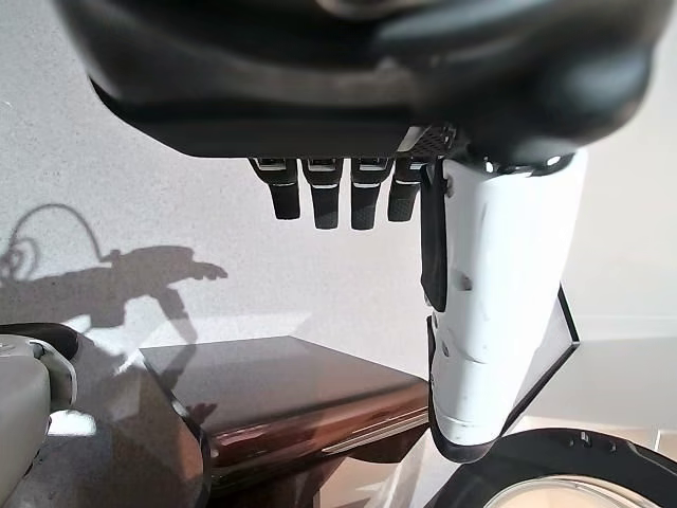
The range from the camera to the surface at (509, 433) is 39.5 in.
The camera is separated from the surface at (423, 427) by 15.7 in.
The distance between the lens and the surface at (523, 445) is 20.4 in.
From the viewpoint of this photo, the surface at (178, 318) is 22.9 in away.
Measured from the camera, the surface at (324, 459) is 11.9 in away.
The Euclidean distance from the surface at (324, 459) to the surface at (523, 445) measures 14.8 in.
